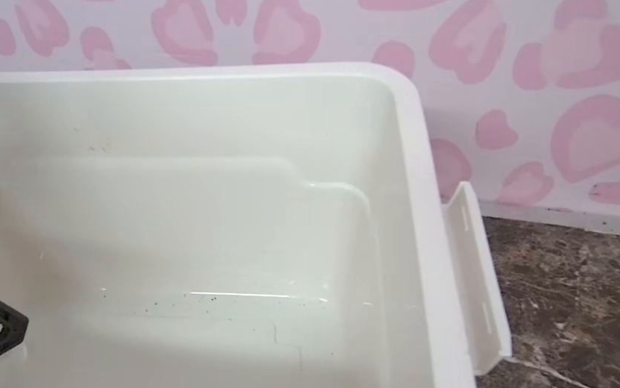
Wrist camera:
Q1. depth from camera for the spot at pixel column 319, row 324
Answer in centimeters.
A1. Depth: 37.6 cm.

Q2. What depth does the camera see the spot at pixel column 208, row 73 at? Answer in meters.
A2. Estimated at 0.299 m.

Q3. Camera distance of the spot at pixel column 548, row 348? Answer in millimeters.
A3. Close to 378 mm.

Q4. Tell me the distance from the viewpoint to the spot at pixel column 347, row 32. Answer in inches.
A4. The spot at pixel column 347, row 32 sits about 17.4 in away.

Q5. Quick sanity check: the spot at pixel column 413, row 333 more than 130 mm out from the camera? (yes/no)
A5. Yes

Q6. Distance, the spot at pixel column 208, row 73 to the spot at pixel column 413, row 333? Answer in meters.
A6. roughly 0.184 m

